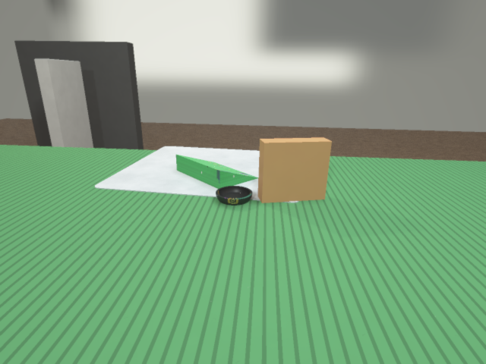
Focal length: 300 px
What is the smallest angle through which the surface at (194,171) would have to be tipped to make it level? about 90°
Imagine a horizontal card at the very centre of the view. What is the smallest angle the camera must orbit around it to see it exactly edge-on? about 20°
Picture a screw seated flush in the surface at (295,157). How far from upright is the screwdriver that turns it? about 90°
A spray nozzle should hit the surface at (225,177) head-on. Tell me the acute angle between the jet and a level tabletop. about 0°
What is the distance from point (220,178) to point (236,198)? about 5.1 centimetres
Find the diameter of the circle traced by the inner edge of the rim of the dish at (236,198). about 4.9 centimetres
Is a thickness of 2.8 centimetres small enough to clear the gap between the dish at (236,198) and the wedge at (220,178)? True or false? false
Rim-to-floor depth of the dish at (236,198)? about 0.9 centimetres
